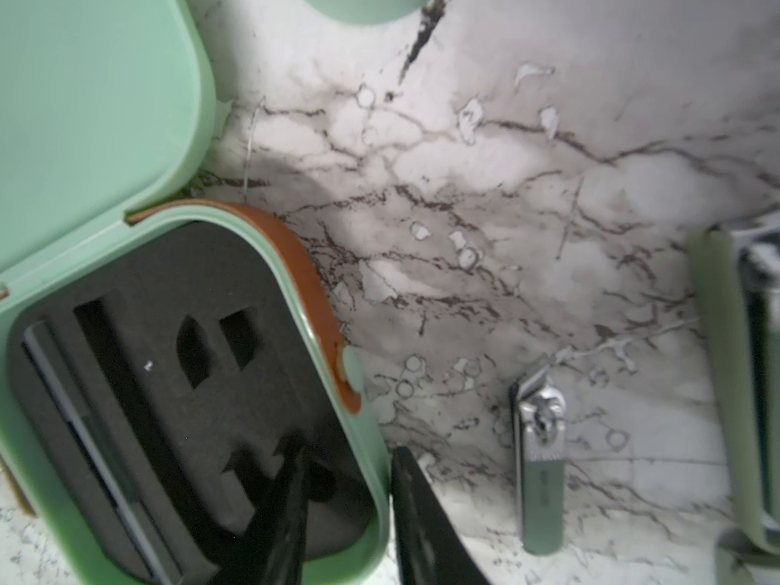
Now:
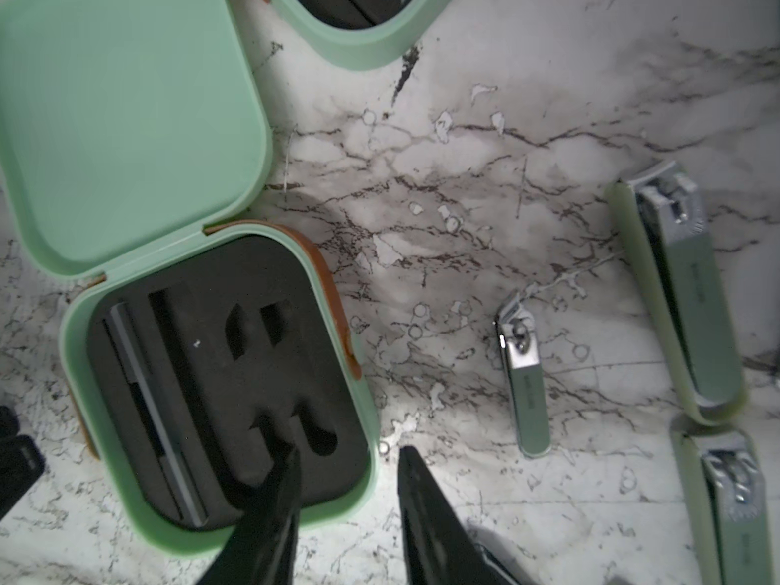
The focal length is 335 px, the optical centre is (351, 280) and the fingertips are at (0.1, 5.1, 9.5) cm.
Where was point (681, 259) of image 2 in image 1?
out of view
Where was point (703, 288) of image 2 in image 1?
out of view
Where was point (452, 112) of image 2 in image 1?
[485, 100]
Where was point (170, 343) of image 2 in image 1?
[111, 369]
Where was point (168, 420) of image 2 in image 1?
[118, 465]
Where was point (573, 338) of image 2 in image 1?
[610, 421]
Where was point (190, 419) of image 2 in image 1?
[146, 462]
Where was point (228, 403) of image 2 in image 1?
[195, 437]
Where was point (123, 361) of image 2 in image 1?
[53, 395]
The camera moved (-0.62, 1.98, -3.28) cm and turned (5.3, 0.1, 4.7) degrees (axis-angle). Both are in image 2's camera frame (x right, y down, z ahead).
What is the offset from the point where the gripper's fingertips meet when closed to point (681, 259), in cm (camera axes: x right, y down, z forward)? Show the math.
Match in image 1: out of view, so can't triangulate
Depth: about 10.6 cm
Right of the camera = (x - centre x) * depth / focal length = (681 - 351) * 10.6 / 335 = 10.4 cm
Down from the camera = (y - centre y) * depth / focal length = (259 - 280) * 10.6 / 335 = -0.7 cm
Offset = (right, down, depth) - fingertips = (10.4, -0.7, 10.6) - (0.1, 5.1, 9.5) = (10.3, -5.8, 1.1) cm
Would closing now pinch that exact spot? no
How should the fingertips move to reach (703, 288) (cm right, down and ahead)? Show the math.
Match in image 1: out of view, so can't triangulate
Depth: about 10.8 cm
Right of the camera = (x - centre x) * depth / focal length = (703 - 351) * 10.8 / 335 = 11.3 cm
Down from the camera = (y - centre y) * depth / focal length = (288 - 280) * 10.8 / 335 = 0.3 cm
Offset = (right, down, depth) - fingertips = (11.3, 0.3, 10.8) - (0.1, 5.1, 9.5) = (11.2, -4.8, 1.3) cm
Would closing now pinch that exact spot? no
